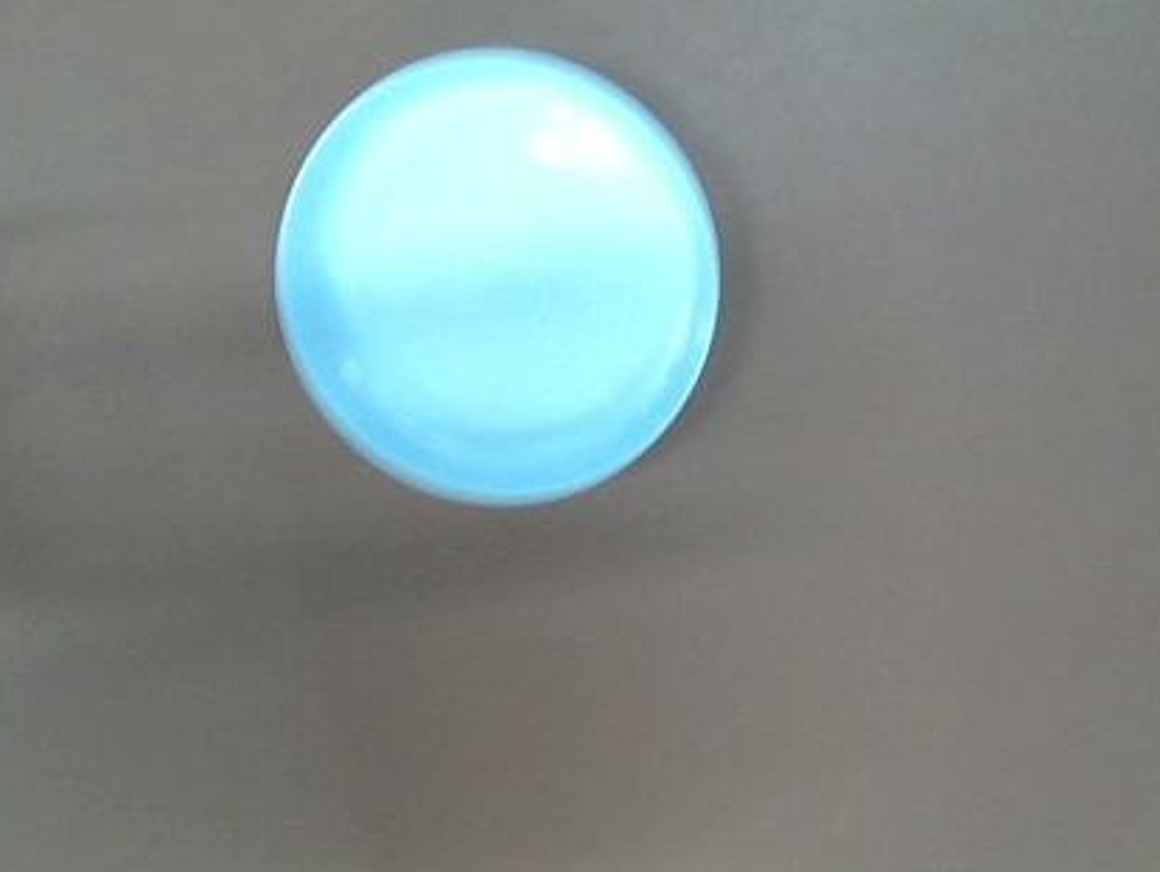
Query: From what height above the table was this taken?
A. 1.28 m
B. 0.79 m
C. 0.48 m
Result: C
